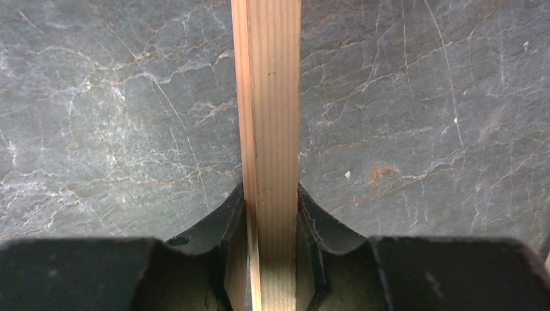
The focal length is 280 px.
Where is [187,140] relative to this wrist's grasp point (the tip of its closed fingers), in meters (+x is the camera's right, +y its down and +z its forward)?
(-0.042, -0.025, -0.008)

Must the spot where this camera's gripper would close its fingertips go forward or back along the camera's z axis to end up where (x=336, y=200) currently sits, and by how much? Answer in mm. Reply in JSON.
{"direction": "forward", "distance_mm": 23}

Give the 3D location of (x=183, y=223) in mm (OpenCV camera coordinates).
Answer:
(-51, 38, 159)

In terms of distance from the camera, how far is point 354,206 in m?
0.177

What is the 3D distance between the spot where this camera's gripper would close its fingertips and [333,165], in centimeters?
4.0

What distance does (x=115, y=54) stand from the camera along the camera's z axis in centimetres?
12.1

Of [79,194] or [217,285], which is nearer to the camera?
[217,285]

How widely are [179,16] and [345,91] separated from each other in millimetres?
87

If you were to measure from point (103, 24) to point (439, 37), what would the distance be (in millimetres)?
160

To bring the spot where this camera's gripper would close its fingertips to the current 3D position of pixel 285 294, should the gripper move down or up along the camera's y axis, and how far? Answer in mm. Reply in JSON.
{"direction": "down", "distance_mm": 41}

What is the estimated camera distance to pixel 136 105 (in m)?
0.130

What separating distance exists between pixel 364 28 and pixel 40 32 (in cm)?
14.2

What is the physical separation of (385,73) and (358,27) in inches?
1.11

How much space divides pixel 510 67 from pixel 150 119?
200 millimetres

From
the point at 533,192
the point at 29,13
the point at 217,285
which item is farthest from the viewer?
the point at 533,192

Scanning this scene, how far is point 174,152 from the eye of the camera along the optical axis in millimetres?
142

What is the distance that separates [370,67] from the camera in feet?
0.473

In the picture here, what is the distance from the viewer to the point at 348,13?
0.132 metres

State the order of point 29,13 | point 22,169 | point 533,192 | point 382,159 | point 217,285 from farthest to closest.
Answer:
point 533,192, point 382,159, point 22,169, point 29,13, point 217,285

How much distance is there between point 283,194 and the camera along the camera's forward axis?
10.4 centimetres

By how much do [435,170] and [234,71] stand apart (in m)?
0.139

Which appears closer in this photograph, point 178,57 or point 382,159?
point 178,57

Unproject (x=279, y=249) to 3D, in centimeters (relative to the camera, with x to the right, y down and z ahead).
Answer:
(0.2, 3.7, 11.1)

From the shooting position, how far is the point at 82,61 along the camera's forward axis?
0.120 metres

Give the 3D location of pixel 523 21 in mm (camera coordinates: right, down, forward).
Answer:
(135, -73, 150)

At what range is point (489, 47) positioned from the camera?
0.500ft

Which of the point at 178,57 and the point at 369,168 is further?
the point at 369,168
